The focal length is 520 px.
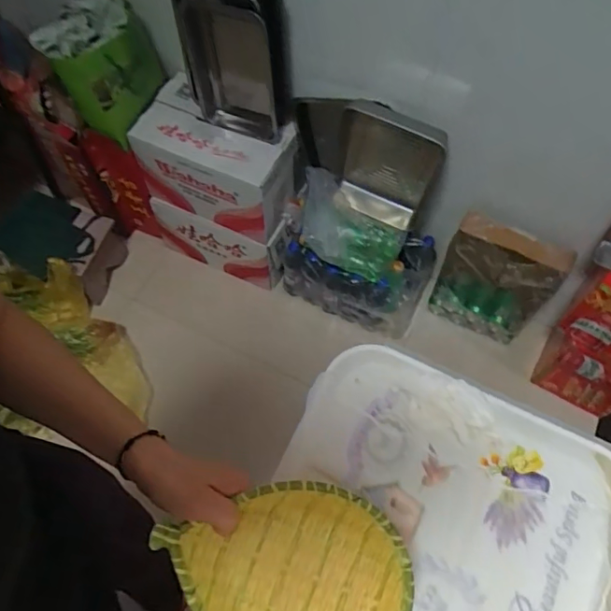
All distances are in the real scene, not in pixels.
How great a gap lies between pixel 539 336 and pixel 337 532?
1165mm

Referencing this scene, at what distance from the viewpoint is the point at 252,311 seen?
1527 millimetres

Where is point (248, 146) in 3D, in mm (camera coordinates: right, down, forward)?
(-127, -358, 1175)

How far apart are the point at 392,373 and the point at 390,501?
0.128m

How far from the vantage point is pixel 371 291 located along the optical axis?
1295 mm

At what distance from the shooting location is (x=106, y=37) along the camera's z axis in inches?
41.43

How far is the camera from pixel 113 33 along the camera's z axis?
3.411 ft

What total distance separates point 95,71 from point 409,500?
1023mm

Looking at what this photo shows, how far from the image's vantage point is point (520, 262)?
1.163 meters

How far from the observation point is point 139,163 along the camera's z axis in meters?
1.252

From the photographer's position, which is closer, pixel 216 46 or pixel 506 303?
pixel 216 46

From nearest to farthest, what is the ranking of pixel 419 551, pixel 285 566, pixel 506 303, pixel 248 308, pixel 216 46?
pixel 285 566, pixel 419 551, pixel 216 46, pixel 506 303, pixel 248 308

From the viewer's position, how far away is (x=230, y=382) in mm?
1478

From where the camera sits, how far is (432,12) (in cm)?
88.3

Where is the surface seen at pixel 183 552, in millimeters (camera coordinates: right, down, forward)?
(-95, 192, 407)

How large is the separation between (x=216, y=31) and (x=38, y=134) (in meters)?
0.571

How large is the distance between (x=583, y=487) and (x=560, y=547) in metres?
0.064

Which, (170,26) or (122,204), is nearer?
(170,26)

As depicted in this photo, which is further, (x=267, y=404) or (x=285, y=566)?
(x=267, y=404)

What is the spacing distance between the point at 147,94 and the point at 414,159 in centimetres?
62.8

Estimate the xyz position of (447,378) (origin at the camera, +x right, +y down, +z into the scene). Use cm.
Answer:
(14.6, 7.5, 53.8)

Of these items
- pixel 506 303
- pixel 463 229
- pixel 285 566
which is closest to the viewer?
pixel 285 566

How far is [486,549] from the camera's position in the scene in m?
0.508
